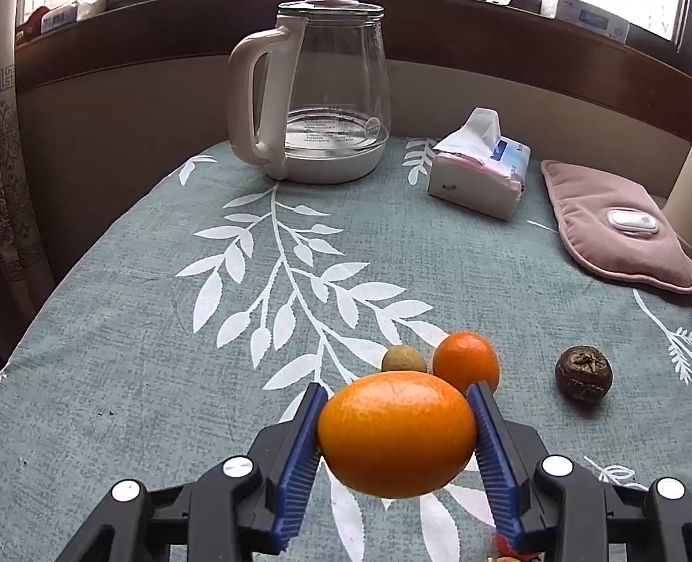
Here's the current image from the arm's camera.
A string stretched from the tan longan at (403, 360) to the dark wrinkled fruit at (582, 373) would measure 11.2 centimetres.
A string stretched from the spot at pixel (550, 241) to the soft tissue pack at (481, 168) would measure 9.9 centimetres.
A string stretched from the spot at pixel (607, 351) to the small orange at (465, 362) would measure 13.5 centimetres.
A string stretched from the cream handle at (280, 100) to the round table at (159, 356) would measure 25.9 centimetres.
